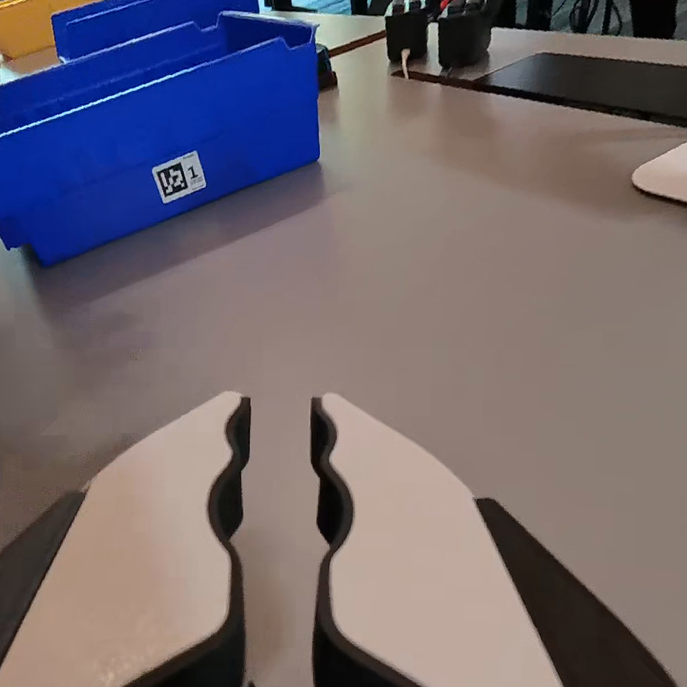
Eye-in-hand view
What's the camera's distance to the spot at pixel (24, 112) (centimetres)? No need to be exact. 58 cm.
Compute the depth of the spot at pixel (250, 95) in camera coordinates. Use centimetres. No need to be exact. 49 cm.
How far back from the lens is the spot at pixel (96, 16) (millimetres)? 803 mm.
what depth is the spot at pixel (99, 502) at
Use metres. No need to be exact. 0.09 m.
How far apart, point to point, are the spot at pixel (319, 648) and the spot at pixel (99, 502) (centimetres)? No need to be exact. 4 cm.
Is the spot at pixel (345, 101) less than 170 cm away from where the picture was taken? Yes.
